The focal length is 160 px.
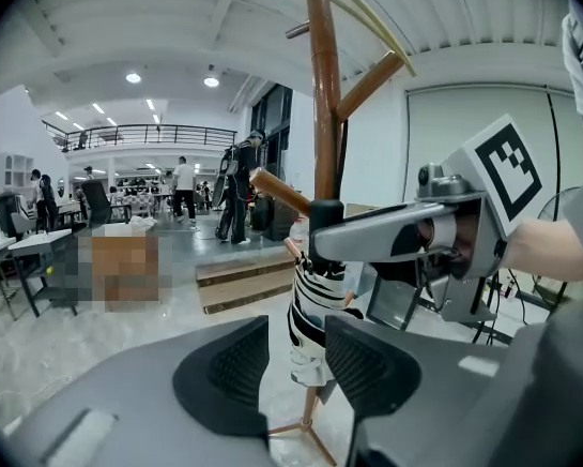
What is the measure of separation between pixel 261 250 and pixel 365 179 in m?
1.74

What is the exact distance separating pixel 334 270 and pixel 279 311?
4.731ft

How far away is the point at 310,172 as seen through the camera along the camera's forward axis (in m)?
2.78

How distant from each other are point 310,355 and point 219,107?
284.48 inches

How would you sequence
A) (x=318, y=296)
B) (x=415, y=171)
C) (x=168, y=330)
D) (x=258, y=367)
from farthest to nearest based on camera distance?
(x=415, y=171) → (x=168, y=330) → (x=318, y=296) → (x=258, y=367)

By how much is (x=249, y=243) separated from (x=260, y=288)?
1105 millimetres

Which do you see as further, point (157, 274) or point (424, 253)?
point (157, 274)

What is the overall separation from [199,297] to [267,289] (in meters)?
0.71

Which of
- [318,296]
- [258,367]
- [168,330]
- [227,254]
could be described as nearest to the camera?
[258,367]

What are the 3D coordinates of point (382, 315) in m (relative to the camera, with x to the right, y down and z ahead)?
(0.786, 0.707, 1.183)

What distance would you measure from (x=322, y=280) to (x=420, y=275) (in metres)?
0.10

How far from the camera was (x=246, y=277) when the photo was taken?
176.2 cm

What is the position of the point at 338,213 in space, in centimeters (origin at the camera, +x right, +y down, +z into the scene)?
(4.1, -1.7, 13.6)

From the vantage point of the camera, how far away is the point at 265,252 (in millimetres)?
2280

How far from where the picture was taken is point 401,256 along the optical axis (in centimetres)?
9.1

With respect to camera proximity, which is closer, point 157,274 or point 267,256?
point 157,274

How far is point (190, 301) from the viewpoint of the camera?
1.38 metres

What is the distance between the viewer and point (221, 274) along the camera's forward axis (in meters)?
1.63

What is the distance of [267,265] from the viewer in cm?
192.9

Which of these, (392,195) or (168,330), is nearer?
(168,330)

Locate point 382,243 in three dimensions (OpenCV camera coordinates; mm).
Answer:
(59, 6, 96)

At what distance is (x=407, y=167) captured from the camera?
64.22 inches

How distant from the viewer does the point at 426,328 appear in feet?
3.45
